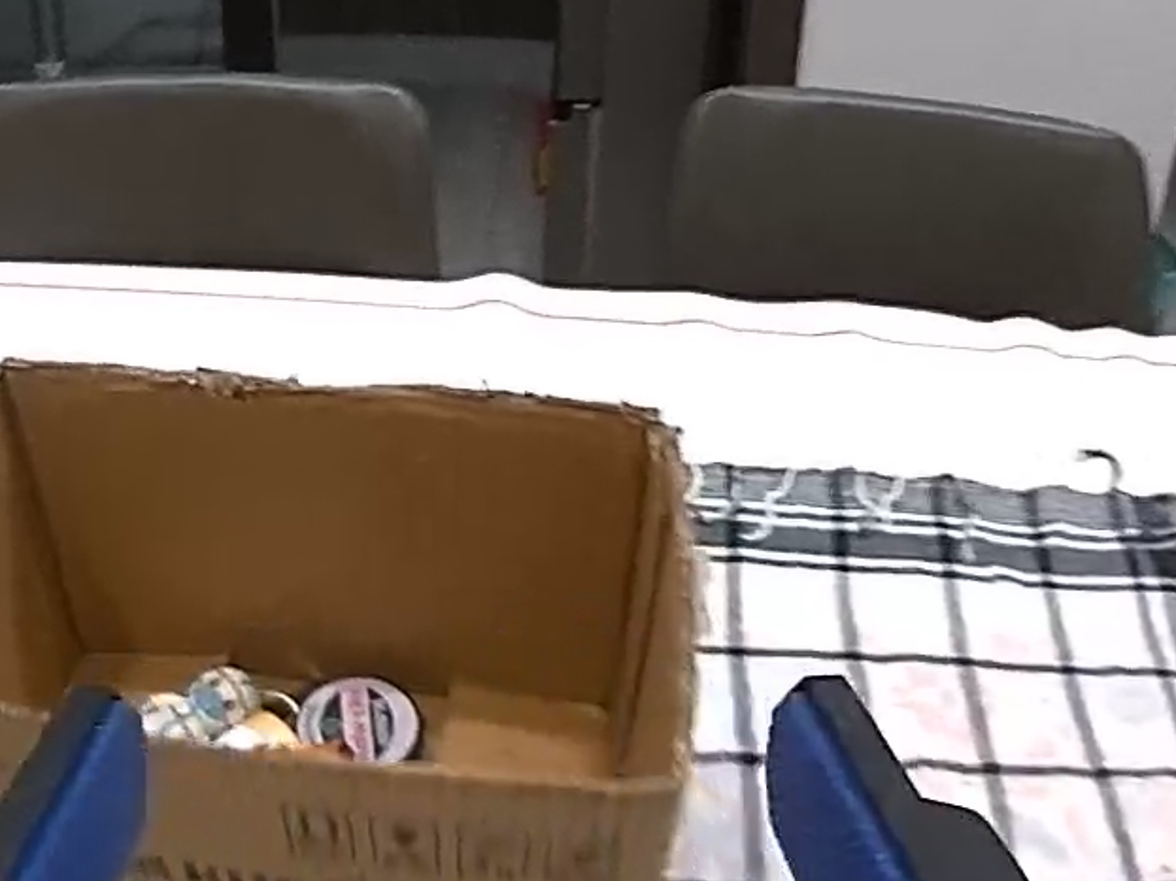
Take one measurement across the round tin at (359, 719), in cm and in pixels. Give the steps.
Real span ≈ 4.7 cm
Edges: (295, 719), (421, 719)
Span in pixels = 421 - 295 = 126 px
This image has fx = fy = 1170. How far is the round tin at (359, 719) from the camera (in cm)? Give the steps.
Depth = focal length × real span / span in pixels = 1170 × 4.7 / 126 = 43.6 cm
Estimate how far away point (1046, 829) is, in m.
0.390
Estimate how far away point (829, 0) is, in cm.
138.7
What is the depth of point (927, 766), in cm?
42.0
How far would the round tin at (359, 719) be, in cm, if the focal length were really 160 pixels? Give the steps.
Depth = focal length × real span / span in pixels = 160 × 4.7 / 126 = 6.0 cm
